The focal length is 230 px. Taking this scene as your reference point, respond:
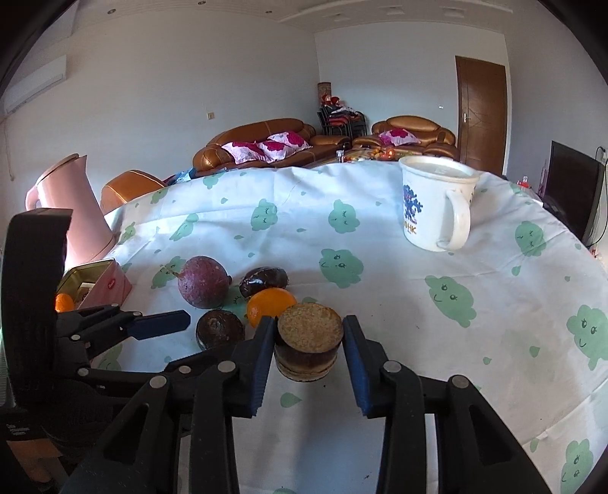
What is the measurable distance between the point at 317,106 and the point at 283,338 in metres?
4.72

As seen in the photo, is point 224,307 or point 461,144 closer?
point 224,307

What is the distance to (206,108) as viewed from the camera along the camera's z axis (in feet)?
7.32

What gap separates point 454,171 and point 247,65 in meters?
3.58

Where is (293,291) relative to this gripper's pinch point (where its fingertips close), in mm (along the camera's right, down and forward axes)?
(-13, -9, 90)

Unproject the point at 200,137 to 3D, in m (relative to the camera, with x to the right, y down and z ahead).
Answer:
(-1.292, -1.507, 2.334)

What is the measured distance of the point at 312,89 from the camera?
3491mm

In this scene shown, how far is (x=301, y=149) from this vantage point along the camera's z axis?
2769 mm

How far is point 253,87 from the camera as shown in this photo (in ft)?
8.58

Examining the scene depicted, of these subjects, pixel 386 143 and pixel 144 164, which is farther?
pixel 386 143

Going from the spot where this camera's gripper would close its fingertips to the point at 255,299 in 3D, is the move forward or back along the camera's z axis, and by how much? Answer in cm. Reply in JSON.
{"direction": "forward", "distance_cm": 4.8}

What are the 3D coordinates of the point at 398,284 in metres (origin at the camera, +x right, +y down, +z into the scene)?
(0.088, 0.022, 0.211)

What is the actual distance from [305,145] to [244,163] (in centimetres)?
113.5

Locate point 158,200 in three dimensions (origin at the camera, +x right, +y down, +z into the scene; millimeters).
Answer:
(-306, -126, 399)

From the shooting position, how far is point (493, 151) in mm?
2564

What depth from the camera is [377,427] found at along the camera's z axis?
11.2 cm

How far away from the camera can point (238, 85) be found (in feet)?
7.93

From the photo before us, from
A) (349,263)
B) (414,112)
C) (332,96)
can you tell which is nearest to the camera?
(349,263)

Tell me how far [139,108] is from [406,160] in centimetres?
277.0

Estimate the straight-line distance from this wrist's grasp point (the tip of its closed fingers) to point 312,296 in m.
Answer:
0.08

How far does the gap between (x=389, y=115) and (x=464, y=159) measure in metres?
1.50

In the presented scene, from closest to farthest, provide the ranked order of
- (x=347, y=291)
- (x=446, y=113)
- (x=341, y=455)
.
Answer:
1. (x=341, y=455)
2. (x=347, y=291)
3. (x=446, y=113)

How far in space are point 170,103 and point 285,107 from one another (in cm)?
193.0

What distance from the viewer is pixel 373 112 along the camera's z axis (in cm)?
341.1

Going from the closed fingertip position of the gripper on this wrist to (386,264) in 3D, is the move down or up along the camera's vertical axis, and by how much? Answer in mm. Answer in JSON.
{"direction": "up", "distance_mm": 33}

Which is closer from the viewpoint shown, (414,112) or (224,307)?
(224,307)

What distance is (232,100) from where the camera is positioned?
8.047 ft
